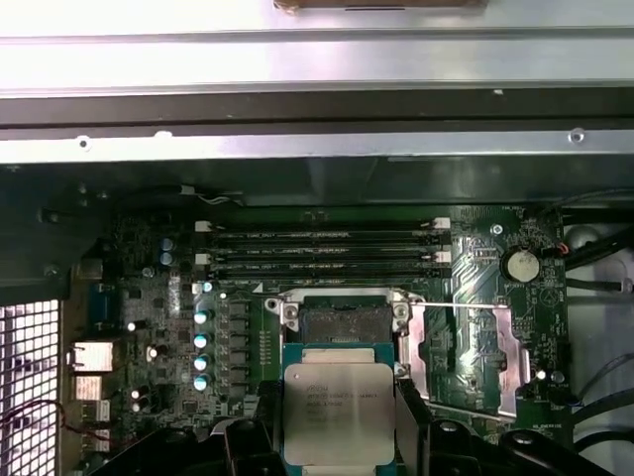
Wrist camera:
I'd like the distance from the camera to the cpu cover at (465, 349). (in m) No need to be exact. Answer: 0.25
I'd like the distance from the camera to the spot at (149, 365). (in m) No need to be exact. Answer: 0.25
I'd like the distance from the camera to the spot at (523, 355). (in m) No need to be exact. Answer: 0.20
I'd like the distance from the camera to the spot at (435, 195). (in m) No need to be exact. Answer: 0.23
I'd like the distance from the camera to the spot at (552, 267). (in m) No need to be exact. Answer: 0.25
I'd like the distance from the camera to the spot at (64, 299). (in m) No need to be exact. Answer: 0.22
